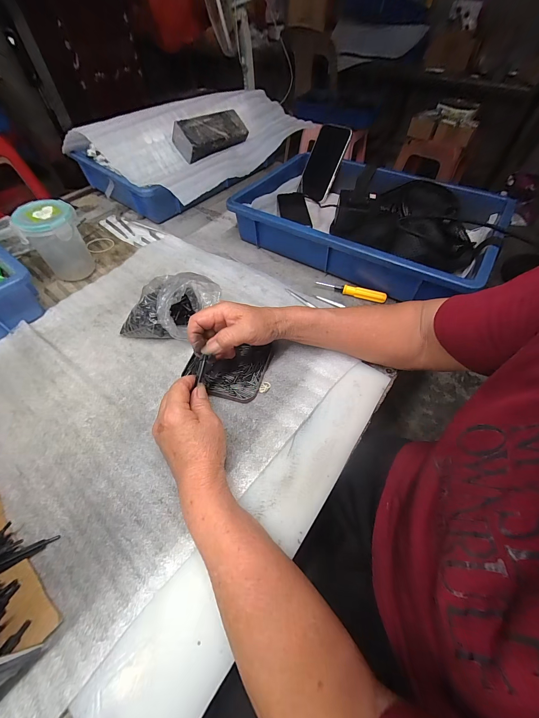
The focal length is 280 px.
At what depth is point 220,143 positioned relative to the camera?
1.929ft

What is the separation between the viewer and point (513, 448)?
0.682 feet

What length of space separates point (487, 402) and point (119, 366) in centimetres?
41.9

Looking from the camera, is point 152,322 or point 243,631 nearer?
point 243,631

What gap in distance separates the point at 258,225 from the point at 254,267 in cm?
7.0

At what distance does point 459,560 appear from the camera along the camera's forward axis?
196 mm

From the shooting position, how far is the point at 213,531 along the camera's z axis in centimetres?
22.3

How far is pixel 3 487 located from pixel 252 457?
26.4cm

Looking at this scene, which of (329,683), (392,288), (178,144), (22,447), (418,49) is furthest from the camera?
(418,49)

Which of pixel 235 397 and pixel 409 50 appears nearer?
pixel 235 397

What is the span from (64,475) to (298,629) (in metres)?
0.27

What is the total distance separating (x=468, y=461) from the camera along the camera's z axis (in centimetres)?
23.9

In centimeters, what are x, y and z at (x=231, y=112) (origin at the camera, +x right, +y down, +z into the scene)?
(-8.3, -54.2, 61.2)

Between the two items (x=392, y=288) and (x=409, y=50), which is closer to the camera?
(x=392, y=288)

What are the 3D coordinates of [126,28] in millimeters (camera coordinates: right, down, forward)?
(-893, -2067, 1739)

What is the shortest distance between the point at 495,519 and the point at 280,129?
853 millimetres

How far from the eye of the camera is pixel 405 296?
433 mm

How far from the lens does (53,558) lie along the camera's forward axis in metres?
0.26

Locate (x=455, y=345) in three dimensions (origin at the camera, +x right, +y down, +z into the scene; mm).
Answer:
(198, -14, 297)

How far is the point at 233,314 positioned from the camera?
0.31 meters

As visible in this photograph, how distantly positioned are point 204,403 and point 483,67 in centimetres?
200.8

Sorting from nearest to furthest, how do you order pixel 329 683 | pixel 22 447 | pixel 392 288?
1. pixel 329 683
2. pixel 22 447
3. pixel 392 288

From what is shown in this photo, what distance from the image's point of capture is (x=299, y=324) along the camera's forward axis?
13.28 inches
